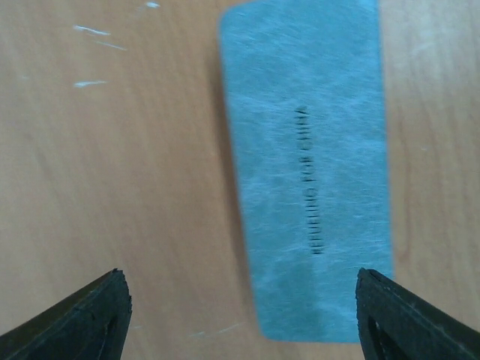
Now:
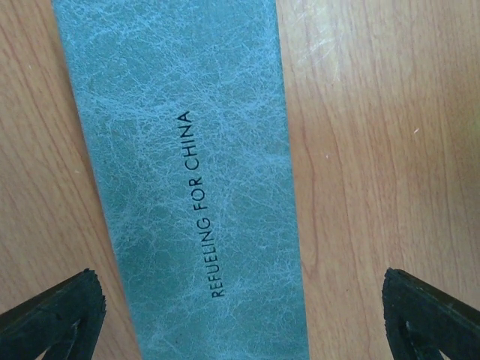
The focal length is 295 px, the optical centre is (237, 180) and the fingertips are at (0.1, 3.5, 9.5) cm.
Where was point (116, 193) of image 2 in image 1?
[247, 165]
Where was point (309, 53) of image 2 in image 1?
[409, 57]
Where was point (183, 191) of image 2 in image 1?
[296, 166]
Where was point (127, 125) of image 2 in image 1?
[259, 116]
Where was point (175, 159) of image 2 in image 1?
[292, 141]
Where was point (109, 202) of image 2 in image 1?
[242, 171]
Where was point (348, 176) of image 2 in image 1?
[445, 169]
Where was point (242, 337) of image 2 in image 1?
[334, 292]
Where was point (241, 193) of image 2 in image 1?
[342, 170]
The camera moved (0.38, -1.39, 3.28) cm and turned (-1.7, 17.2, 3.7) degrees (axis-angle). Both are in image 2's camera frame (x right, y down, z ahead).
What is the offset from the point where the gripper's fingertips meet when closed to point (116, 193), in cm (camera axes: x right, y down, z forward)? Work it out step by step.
In image 1: (247, 165)
Lens distortion: small
With the camera's turn undone = (247, 165) rotated by (1.7, -17.2, -3.7) degrees = (155, 158)
Parallax in x = 155 - 116 = 39 px
Pixels from centre = 155 - 237 = -82 px
Depth = (focal length * move right - pixels from centre * move ahead) / parallax = (295 * 0.38 - (-82) * 3.28) / 39 = (112.1 - (-268.96)) / 39 = 381.06 / 39 = 9.8 cm
Right of the camera = (x - centre x) * depth / focal length = (116 - 237) * 9.8 / 295 = -4.0 cm
Down from the camera = (y - centre y) * depth / focal length = (193 - 180) * 9.8 / 295 = 0.4 cm
From the fingertips = (right, down, depth) - fingertips = (-4.0, 0.4, 9.8) - (0.1, 3.5, 9.5) = (-4.1, -3.1, 0.3) cm
Between the fingers? no
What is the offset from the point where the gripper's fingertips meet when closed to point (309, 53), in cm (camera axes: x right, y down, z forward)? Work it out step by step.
In image 1: (409, 57)
Lens distortion: small, but the shift is too small to rely on once the turn is undone
Depth: about 12.6 cm
Right of the camera = (x - centre x) * depth / focal length = (309 - 237) * 12.6 / 295 = 3.1 cm
Down from the camera = (y - centre y) * depth / focal length = (53 - 180) * 12.6 / 295 = -5.4 cm
From the fingertips = (right, down, depth) - fingertips = (3.1, -5.4, 12.6) - (0.1, 3.5, 9.5) = (3.0, -8.9, 3.1) cm
Between the fingers? no
